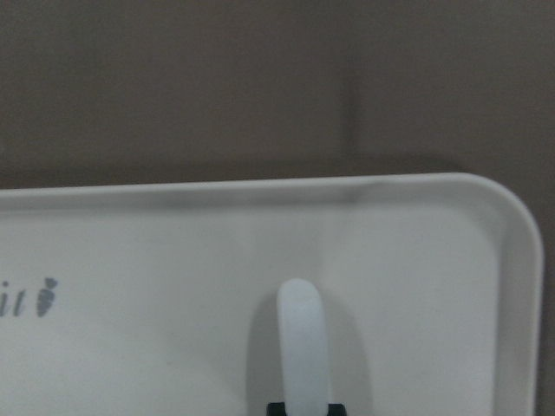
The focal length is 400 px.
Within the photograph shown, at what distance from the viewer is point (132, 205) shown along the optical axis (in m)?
0.16

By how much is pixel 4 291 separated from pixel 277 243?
11.6 cm

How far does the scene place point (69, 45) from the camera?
161 mm

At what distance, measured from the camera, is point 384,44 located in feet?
0.52

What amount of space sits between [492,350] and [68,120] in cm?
19.6

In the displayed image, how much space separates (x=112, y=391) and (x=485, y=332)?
0.512 feet

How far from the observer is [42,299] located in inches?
6.60

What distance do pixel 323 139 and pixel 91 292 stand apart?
0.373ft

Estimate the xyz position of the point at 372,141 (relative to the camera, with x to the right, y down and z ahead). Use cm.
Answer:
(3.8, -2.7, 16.1)

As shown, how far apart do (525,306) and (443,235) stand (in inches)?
1.62

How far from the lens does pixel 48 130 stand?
0.16m

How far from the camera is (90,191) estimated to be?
0.16 meters

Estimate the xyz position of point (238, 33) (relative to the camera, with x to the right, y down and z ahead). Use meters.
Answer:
(-0.016, -0.070, 0.159)

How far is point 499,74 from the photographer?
15.7cm

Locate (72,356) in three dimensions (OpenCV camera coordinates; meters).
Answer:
(-0.086, 0.061, 0.169)

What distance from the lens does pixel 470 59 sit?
0.16 metres

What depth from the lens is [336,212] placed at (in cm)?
16.2

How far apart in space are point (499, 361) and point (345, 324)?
64 mm
